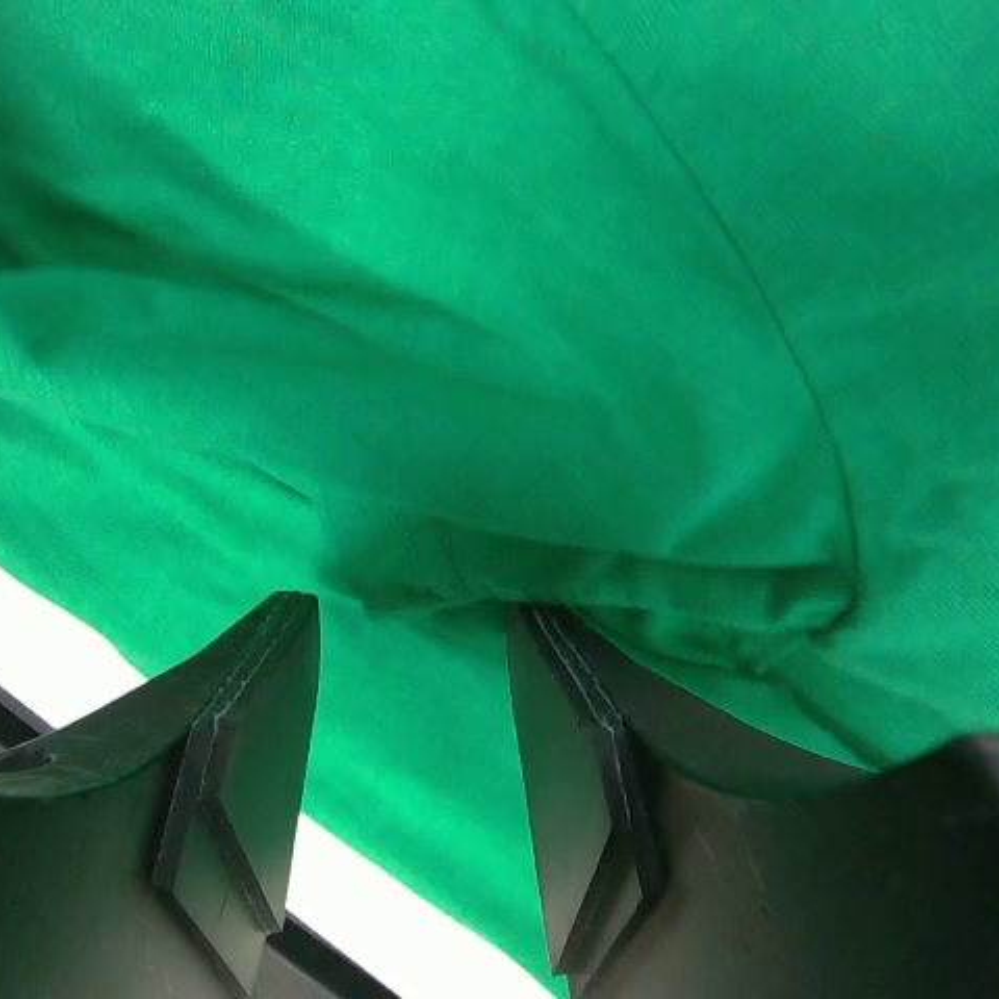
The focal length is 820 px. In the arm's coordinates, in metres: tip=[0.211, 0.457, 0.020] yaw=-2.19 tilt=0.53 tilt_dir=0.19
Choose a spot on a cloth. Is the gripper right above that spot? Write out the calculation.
Cloth: pixel (660, 317)
Going straight down, the gripper lands at: (397, 599)
Offset right in the picture ≈ 0.038 m
Offset up in the picture ≈ 0.058 m
Picture right, in the arm's axes = (cos(yaw), sin(yaw)) = (cos(-2.19), sin(-2.19)) = (-0.580, -0.814)
Picture up, in the arm's axes = (-sin(yaw), cos(yaw)) = (0.814, -0.580)
Move = offset right × picture right + offset up × picture up = 0.038 × (-0.580, -0.814) + 0.058 × (0.814, -0.580) = (0.025, -0.065) m
Target = tip + move = (0.211, 0.457) + (0.025, -0.065) = (0.236, 0.392) m
Distance to move = √(0.025² + (-0.065)²) = 0.070 m
Lined up (within 0.02 m)? 0.070 ≥ 0.02, so no
